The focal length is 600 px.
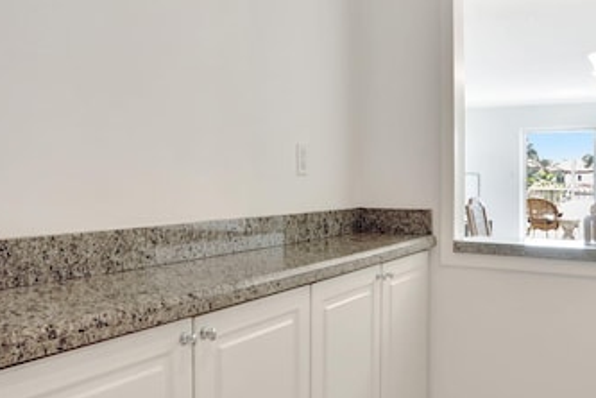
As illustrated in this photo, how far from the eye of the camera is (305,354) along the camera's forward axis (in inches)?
65.7

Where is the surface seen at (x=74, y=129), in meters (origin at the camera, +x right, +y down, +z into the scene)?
(-0.55, -0.17, 1.46)

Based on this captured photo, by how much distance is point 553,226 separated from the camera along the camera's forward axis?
7310 mm

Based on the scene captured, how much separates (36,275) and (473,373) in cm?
177

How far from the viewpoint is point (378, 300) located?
208 cm

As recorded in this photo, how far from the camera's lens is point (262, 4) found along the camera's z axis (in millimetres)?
2115

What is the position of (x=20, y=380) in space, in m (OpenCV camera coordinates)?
(-0.44, 0.29, 0.95)

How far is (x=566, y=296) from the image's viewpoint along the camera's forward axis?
7.43ft

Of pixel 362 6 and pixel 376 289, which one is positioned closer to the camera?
pixel 376 289

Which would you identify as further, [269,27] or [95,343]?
[269,27]

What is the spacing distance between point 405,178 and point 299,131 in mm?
542

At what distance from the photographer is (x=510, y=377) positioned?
2371mm

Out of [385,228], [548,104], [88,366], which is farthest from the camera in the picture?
[548,104]

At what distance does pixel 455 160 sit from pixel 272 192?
0.80 metres

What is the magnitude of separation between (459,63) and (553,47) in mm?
3108

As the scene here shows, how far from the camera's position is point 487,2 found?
3.84 meters

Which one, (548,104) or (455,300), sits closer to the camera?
(455,300)

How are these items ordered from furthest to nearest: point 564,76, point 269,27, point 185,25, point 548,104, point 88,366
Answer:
point 548,104 > point 564,76 > point 269,27 > point 185,25 > point 88,366

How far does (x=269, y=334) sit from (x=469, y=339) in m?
1.22

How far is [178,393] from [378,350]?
1.00m

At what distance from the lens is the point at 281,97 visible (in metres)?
2.23

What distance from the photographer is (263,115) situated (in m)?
2.14

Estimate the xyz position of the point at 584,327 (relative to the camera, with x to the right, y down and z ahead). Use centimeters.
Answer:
(105, 47, 223)
